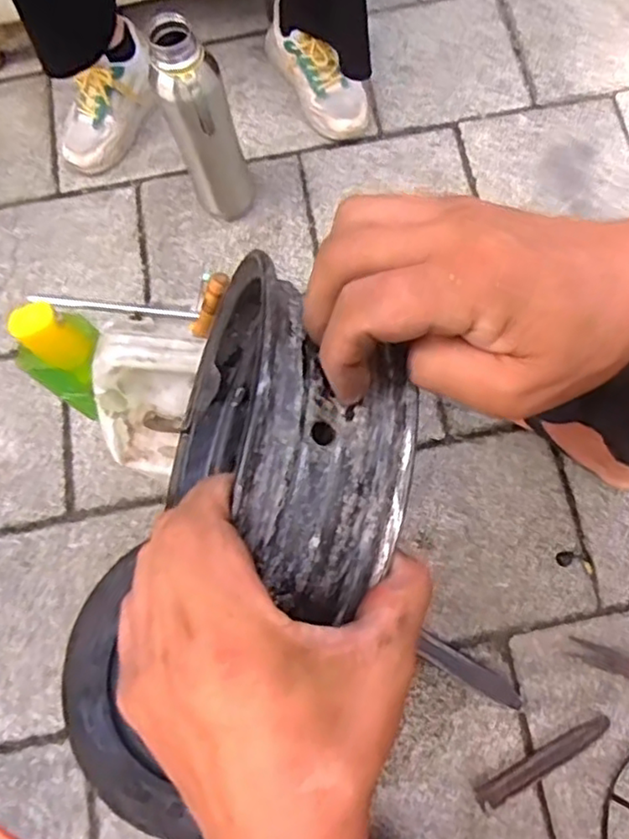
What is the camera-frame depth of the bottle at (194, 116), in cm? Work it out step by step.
Opposite edges: (167, 11), (231, 221)
True size across the line of sight ≈ 28.6 cm
Size in pixels = sqrt((231 - 167)^2 + (221 - 11)^2) = 220 px
Focal length ≈ 650 px
Distance from the camera = focal length * true size / size in pixels = 650 * 28.6 / 220 = 84.5 cm
